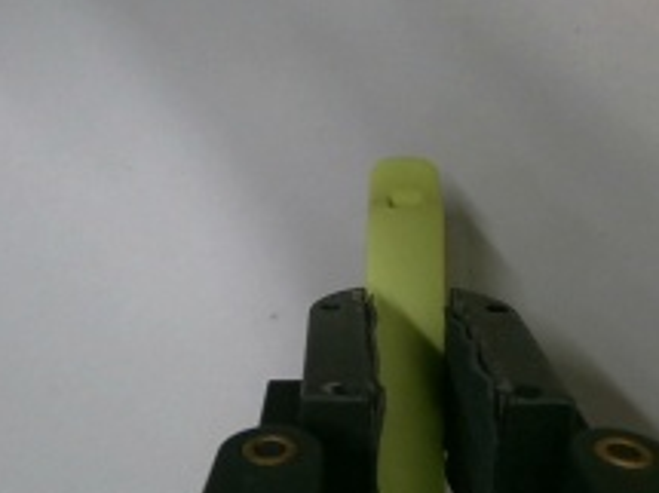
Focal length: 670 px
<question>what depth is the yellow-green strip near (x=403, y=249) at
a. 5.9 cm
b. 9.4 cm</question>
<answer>b</answer>
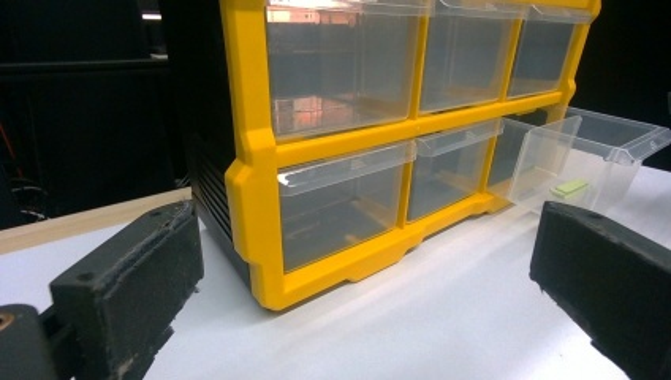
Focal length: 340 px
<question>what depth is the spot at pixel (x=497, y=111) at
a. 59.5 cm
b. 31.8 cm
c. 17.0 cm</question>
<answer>b</answer>
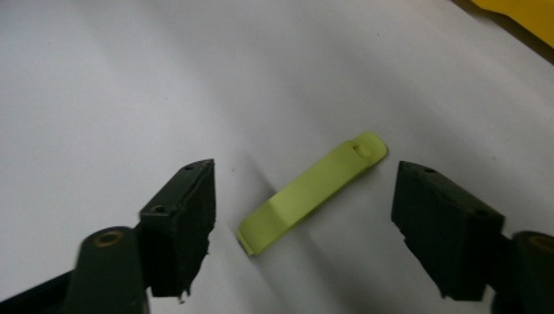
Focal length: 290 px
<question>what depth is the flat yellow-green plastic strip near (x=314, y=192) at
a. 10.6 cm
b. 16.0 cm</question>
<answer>a</answer>
